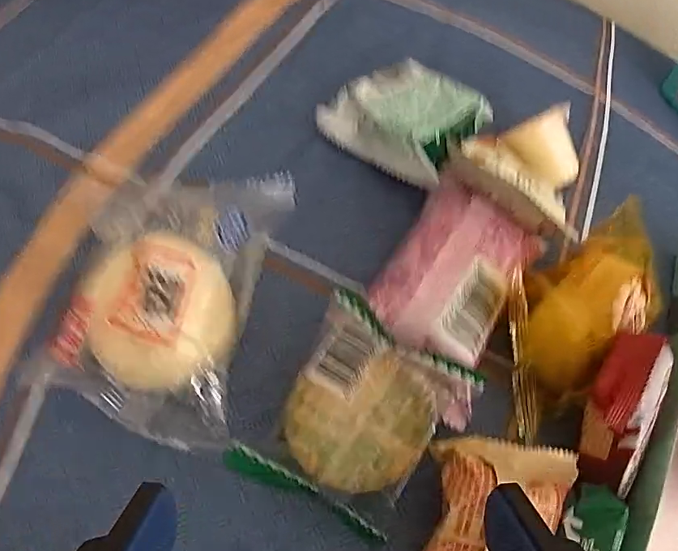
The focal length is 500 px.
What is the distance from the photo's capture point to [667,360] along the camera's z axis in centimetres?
16.2

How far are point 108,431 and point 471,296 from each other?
157mm

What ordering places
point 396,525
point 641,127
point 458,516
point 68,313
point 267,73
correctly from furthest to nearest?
1. point 641,127
2. point 267,73
3. point 68,313
4. point 396,525
5. point 458,516

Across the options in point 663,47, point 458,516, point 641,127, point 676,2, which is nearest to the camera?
point 458,516

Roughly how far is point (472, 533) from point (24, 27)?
0.42 metres

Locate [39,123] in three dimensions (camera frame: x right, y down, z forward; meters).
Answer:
(-0.173, -0.097, 0.247)

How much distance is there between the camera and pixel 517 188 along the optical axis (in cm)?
20.2

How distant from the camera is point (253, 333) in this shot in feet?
0.68

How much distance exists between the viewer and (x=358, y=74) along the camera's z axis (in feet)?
0.93

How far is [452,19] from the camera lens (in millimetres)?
329

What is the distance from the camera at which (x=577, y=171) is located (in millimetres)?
277

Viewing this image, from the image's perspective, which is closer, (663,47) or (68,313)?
(68,313)

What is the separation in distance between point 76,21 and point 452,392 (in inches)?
13.69

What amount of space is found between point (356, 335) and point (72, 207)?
15.6 cm

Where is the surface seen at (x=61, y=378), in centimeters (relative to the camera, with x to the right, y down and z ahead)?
(-11.9, 4.0, 18.6)

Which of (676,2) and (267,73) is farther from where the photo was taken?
(676,2)

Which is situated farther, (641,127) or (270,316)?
(641,127)

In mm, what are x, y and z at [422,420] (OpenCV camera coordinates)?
(31, 52, 176)

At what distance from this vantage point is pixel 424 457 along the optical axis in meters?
0.19

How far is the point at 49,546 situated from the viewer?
0.15 metres

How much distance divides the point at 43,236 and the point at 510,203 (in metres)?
0.22

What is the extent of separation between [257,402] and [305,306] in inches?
1.83

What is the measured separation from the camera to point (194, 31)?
0.29 metres
